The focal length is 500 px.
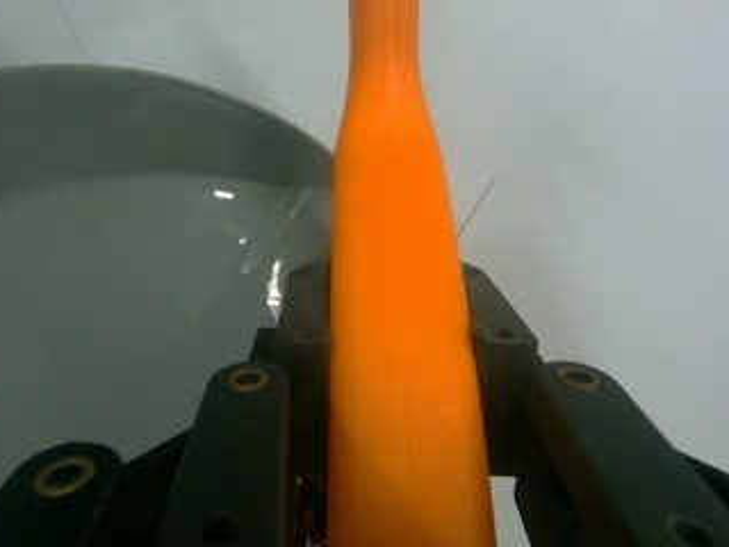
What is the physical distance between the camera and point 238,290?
0.508 feet

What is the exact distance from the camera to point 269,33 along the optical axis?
0.703 feet

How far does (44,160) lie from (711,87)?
26.5 centimetres

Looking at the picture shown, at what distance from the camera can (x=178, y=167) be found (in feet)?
0.580

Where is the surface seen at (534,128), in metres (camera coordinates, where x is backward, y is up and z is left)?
(-0.194, 0.056, -0.065)

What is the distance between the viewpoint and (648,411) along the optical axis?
0.474 feet

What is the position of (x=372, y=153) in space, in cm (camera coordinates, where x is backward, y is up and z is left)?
(-10.4, 2.5, -0.1)

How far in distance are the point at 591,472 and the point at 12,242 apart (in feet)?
0.591

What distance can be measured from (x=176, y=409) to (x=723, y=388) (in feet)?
0.518

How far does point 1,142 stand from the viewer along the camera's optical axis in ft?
0.574

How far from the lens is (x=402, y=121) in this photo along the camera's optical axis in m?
0.110

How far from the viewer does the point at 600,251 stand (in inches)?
6.66

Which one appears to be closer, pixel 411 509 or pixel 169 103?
pixel 411 509

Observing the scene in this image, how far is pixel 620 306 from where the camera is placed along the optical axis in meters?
0.160

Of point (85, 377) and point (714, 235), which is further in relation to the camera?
point (714, 235)

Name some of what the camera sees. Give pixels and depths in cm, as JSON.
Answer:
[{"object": "grey pan", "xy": [71, 297], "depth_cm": 15.1}, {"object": "orange handle", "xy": [402, 343], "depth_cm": 8.2}]

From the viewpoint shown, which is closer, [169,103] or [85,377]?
[85,377]

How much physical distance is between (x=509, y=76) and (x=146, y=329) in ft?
0.560
